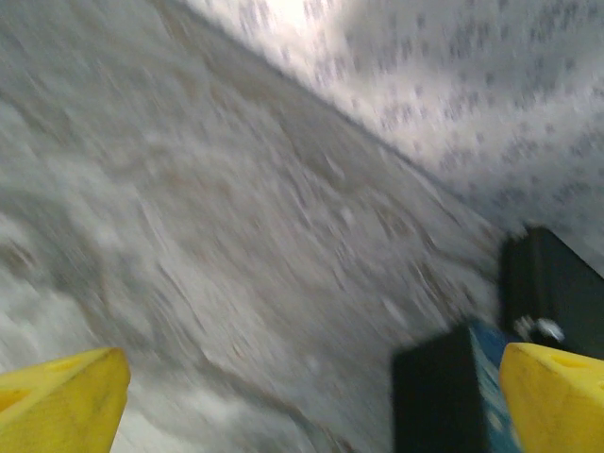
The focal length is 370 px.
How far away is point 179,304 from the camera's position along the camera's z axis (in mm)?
256

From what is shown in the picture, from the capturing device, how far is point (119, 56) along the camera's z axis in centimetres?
35.1

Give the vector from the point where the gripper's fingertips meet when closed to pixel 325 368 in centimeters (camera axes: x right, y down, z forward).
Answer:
(1.3, 7.6, 19.6)

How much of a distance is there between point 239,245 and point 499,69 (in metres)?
0.391

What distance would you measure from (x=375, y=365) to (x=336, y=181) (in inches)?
8.01

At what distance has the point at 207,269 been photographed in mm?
281

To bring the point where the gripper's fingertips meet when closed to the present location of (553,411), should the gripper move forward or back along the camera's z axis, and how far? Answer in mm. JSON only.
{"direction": "back", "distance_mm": 19}

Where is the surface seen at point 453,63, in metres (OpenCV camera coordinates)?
(0.184, -0.204, 0.459)

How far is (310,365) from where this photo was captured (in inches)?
11.18

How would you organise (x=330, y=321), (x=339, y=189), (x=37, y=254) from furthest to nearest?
(x=339, y=189) > (x=330, y=321) > (x=37, y=254)

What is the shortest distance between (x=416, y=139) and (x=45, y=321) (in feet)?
1.602

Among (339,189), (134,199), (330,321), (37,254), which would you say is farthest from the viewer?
(339,189)

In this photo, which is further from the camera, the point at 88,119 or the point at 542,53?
the point at 542,53

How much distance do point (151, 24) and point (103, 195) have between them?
241mm

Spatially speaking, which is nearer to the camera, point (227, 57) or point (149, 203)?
point (149, 203)

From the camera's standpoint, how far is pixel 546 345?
382 millimetres

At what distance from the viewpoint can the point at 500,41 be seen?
433mm

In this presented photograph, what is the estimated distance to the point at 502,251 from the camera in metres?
0.530

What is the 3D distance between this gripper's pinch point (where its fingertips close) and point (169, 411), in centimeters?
16.8

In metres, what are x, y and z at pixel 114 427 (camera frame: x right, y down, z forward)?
(-0.047, 0.049, 0.089)

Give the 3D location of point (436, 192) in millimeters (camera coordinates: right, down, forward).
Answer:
(189, -51, 539)

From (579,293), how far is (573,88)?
0.256 meters

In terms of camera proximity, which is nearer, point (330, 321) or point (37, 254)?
point (37, 254)

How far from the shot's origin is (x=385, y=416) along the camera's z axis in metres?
0.295

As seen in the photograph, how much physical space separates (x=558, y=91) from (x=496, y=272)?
0.244m

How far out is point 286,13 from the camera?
0.452 metres

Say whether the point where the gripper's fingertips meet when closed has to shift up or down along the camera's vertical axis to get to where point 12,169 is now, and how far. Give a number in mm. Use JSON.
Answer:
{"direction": "up", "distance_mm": 74}
